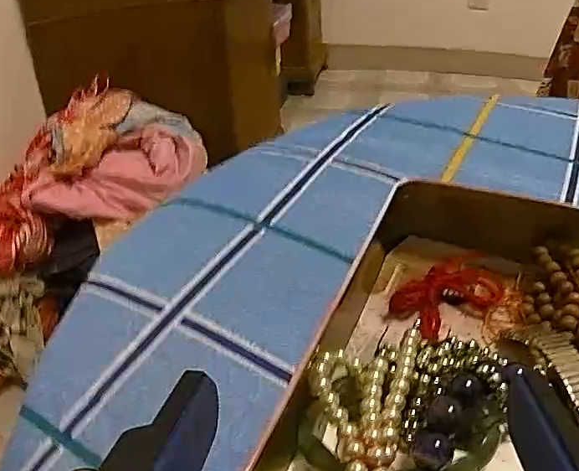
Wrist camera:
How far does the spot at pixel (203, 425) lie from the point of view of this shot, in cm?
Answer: The camera is 10.5 cm from the spot at pixel (203, 425).
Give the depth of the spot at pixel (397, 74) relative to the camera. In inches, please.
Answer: 83.4 in from the camera.
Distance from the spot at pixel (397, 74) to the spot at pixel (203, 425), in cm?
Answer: Straight line: 219.7 cm.
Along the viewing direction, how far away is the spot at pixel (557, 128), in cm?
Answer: I'd say 35.3 cm.
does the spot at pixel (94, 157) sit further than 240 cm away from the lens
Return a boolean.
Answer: False
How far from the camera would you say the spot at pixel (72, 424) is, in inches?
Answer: Around 7.2 in.
